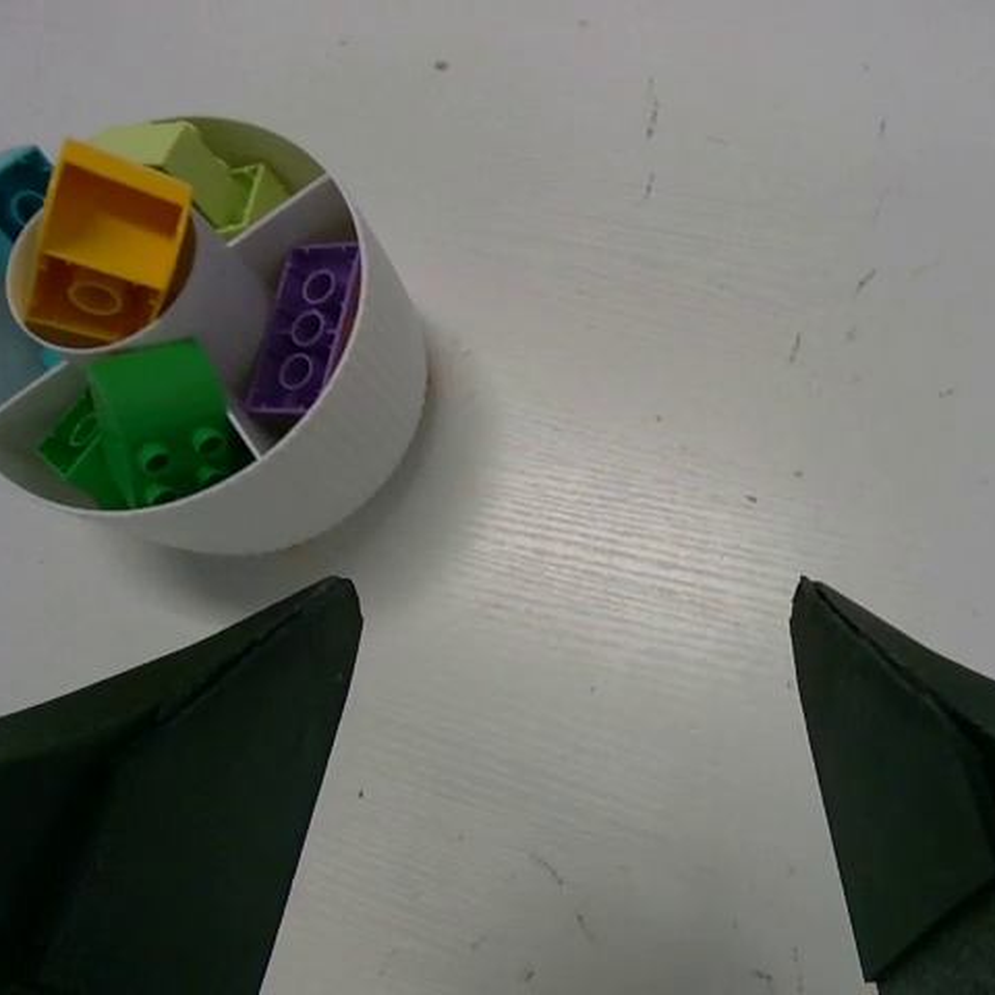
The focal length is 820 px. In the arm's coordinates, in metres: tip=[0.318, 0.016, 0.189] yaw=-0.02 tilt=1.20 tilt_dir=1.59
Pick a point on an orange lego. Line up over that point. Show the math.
Orange lego: at (112, 233)
Spot straight below the gripper: (629, 690)
Gap right in the picture ≈ -0.134 m
Gap up in the picture ≈ 0.109 m
Picture right, in the arm's axes = (cos(yaw), sin(yaw)) = (cos(-0.02), sin(-0.02)) = (1.000, -0.020)
Picture up, in the arm's axes = (-sin(yaw), cos(yaw)) = (0.020, 1.000)
Move = gap right · picture right + gap up · picture up = -0.134 · (1.000, -0.020) + 0.109 · (0.020, 1.000) = (-0.132, 0.112) m
Goal = tip + move = (0.318, 0.016) + (-0.132, 0.112) = (0.186, 0.128) m
Distance to move = √((-0.132)² + 0.112²) = 0.173 m
Already lined up (within 0.02 m)? 0.173 ≥ 0.02, so no
